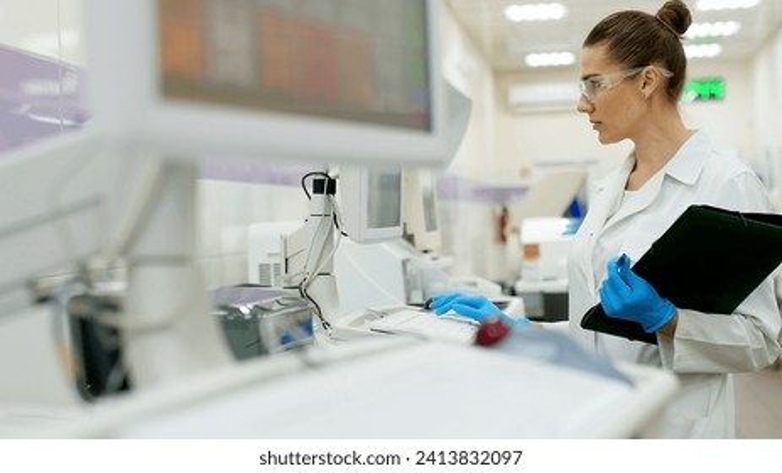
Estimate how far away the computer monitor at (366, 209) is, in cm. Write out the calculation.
Endpoints: (369, 166), (369, 243)
Physical size ≈ 15.8 cm
Apparent size = 243 - 166 = 77 px
Focal length ≈ 730 px
Distance = focal length · physical size / apparent size = 730 · 15.8 / 77 = 149.8 cm
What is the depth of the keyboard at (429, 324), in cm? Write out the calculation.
Endpoints: (369, 322), (473, 338)
Physical size ≈ 19.9 cm
Apparent size = √((473 - 369)² + (338 - 322)²) = 105 px
Distance = focal length · physical size / apparent size = 730 · 19.9 / 105 = 138.4 cm
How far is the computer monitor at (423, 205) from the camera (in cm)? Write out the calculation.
Endpoints: (417, 169), (423, 252)
Physical size ≈ 24.3 cm
Apparent size = √((423 - 417)² + (252 - 169)²) = 83 px
Distance = focal length · physical size / apparent size = 730 · 24.3 / 83 = 213.7 cm
